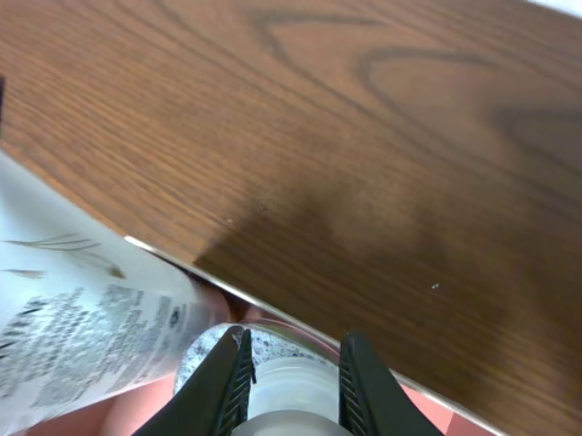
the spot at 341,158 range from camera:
278 mm.
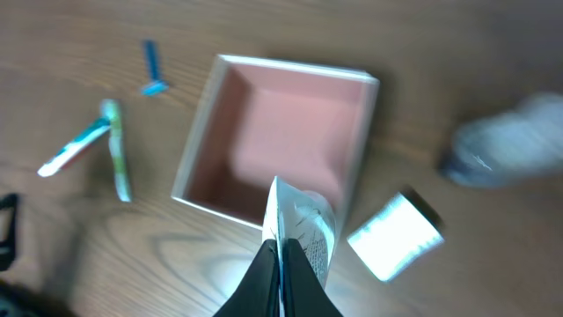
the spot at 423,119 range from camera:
368 mm.
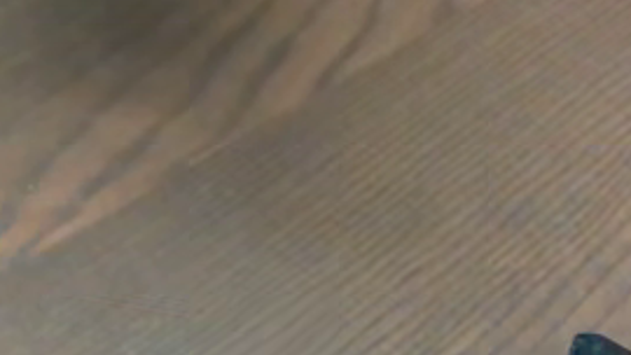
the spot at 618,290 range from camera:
346 mm.
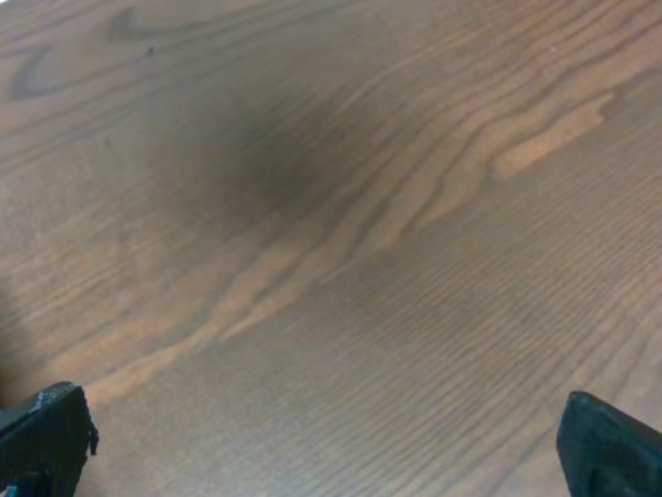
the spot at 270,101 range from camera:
377 mm.
